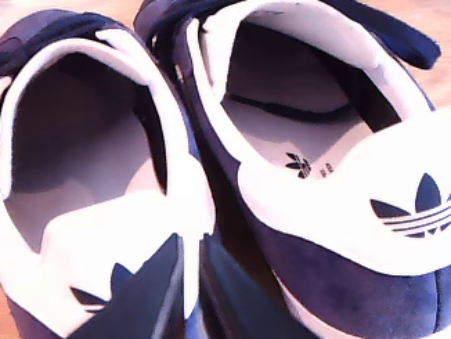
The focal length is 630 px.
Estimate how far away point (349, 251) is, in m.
0.182
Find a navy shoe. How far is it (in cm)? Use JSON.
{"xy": [352, 177], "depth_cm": 18.4}
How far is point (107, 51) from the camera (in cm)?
25.3
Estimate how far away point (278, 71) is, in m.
0.296
